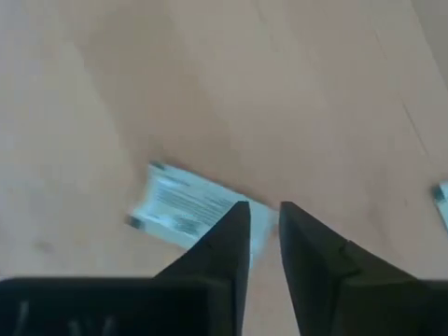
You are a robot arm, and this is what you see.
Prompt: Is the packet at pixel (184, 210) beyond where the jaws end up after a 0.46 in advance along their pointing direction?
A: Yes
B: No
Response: A

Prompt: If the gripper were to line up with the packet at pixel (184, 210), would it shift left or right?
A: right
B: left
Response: B

